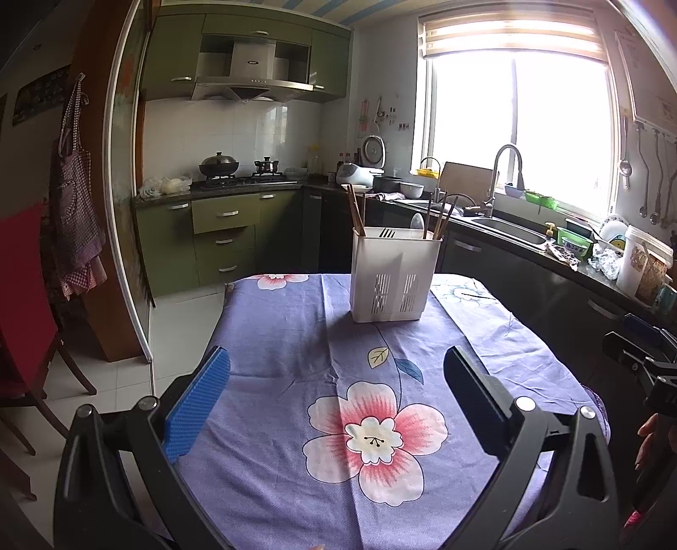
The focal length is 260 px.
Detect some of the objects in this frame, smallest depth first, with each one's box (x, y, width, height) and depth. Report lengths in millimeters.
- purple floral tablecloth: [176, 275, 421, 275], 257 mm
- white plastic bucket: [350, 227, 91, 95], 424 mm
- green plastic basket: [525, 191, 33, 19], 1010 mm
- silver faucet: [482, 143, 43, 75], 1173 mm
- wooden cutting board: [439, 162, 53, 43], 1340 mm
- silver faucet: [419, 156, 28, 48], 1492 mm
- stainless steel range hood: [191, 40, 122, 62], 1512 mm
- black wok: [199, 152, 40, 25], 1654 mm
- white rice cooker: [336, 163, 47, 24], 1711 mm

